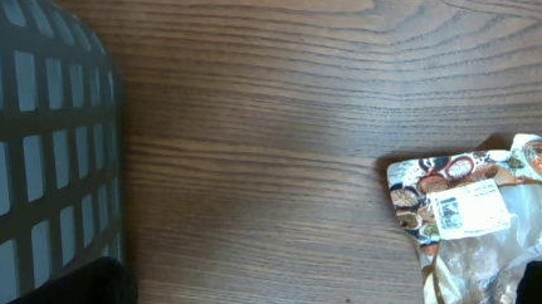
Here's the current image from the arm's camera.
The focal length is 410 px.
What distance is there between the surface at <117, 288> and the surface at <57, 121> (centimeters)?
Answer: 13.9 cm.
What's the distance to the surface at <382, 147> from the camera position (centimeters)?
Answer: 31.2 cm.
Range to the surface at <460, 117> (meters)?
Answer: 0.304 m.
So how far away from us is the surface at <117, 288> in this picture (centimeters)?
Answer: 10.1 cm.
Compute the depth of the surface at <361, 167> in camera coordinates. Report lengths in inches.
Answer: 12.4 in.
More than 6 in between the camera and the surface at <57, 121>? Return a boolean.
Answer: True
